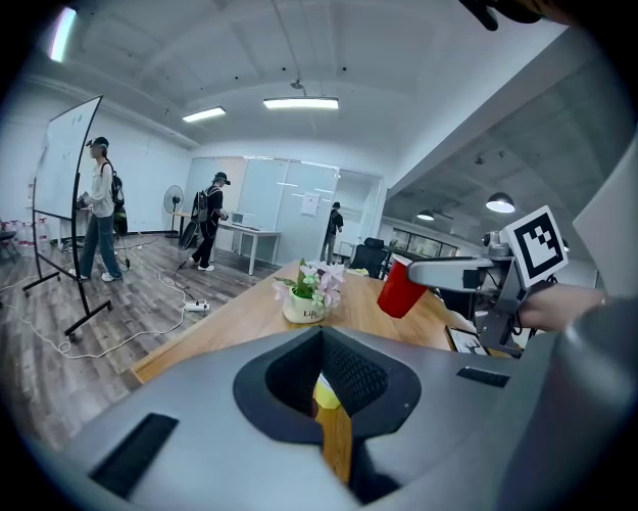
the spot at <252, 167> observed depth: 3.31m.
straight-line distance the spot at <218, 344> to the spot at <310, 163>: 3.67m.
real distance the spot at <301, 185> to the spot at <252, 167>: 1.39m.
